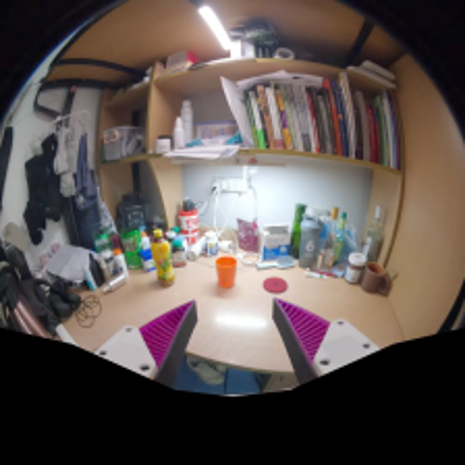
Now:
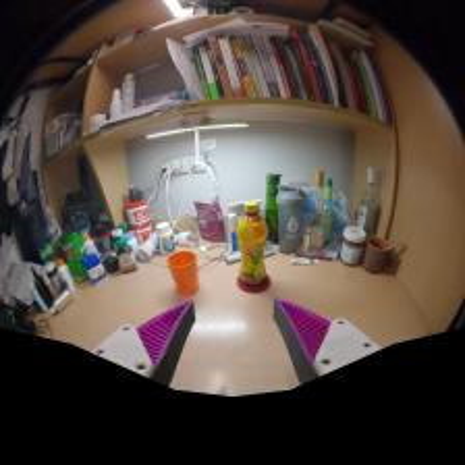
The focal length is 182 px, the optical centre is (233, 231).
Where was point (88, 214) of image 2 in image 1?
[143, 215]
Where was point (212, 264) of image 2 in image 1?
[246, 269]
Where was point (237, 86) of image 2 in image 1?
[279, 137]
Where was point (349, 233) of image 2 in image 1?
[353, 258]
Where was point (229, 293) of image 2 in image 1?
[256, 292]
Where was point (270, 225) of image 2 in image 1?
[294, 243]
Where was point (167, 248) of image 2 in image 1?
[211, 251]
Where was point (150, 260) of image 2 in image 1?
[197, 259]
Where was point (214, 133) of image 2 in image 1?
[257, 162]
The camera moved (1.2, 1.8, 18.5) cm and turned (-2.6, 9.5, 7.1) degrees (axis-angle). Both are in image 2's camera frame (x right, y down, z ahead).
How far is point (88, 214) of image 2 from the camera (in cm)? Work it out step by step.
Same point in image 1: (143, 215)
Lens distortion: too large to triangulate
Depth by eye ≈ 59.0 cm
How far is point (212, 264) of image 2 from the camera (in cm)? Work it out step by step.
Same point in image 1: (246, 269)
Lens distortion: small
With the camera's turn undone = (246, 269) rotated by (2.6, -9.5, -7.1) degrees = (220, 260)
Shift in x = 220 − 212 = 8 px, too small to triangulate
Depth by eye ≈ 56.8 cm
